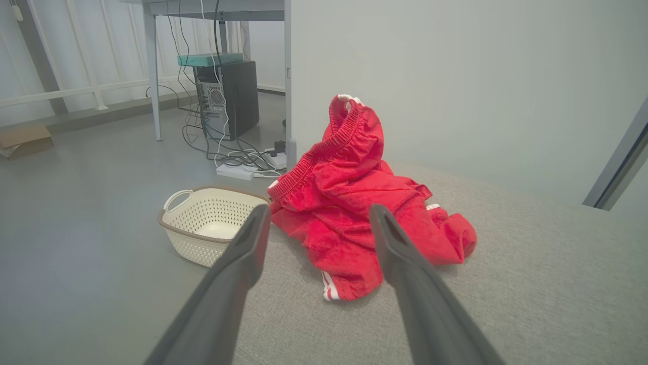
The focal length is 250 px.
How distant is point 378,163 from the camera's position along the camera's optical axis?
324mm

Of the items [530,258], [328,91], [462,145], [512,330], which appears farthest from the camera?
[328,91]

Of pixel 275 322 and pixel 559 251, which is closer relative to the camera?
pixel 275 322

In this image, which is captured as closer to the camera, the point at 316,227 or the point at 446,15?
the point at 316,227

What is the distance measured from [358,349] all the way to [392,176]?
186 mm

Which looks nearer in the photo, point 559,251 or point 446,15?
point 559,251

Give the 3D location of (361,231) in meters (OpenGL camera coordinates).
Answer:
(0.038, -0.041, -0.258)

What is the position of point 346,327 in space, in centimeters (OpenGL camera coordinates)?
(1.9, -11.9, -21.6)

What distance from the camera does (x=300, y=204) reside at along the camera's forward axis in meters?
0.290

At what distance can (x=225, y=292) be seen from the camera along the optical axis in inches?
2.64

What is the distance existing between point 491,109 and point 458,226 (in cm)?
56.3

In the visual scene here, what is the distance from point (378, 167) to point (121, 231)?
2.931ft

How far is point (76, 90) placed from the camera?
1.573m

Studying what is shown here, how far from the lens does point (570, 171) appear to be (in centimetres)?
63.9

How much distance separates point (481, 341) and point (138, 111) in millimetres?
2393

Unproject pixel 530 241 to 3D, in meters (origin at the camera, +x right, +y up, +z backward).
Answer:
(0.277, -0.066, -0.323)

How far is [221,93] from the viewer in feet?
4.689

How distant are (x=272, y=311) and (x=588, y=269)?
1.222 ft

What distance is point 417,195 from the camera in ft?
0.927

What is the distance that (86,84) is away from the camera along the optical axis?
1621mm

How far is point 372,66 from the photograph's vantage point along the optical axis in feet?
2.533

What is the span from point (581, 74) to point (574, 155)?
0.203 meters

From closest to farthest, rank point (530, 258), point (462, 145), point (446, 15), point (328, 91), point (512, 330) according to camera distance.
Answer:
point (512, 330)
point (530, 258)
point (446, 15)
point (462, 145)
point (328, 91)
